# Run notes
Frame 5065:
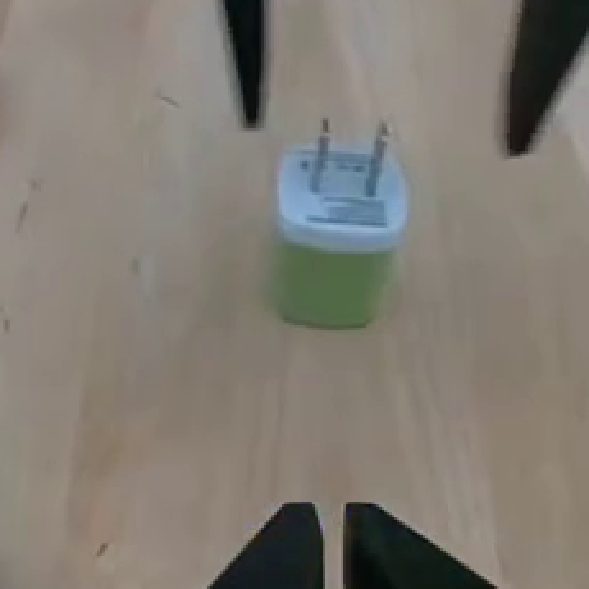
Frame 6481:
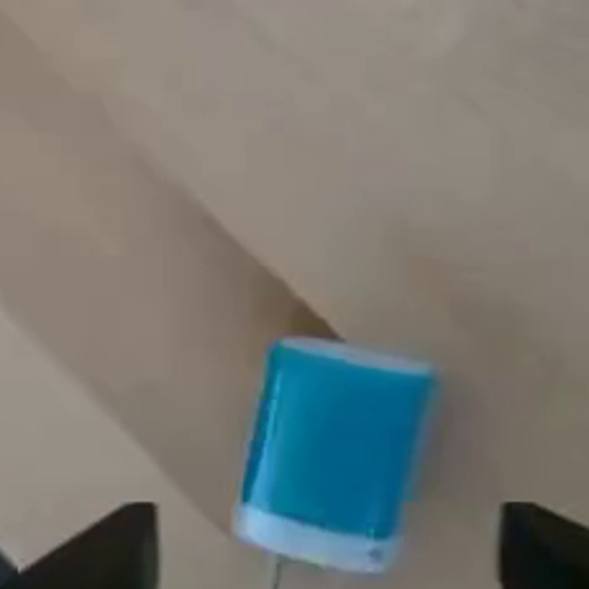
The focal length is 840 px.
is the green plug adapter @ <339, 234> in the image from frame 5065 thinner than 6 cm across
Yes
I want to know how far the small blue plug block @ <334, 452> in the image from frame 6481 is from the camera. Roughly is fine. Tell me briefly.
Approximately 14 cm.
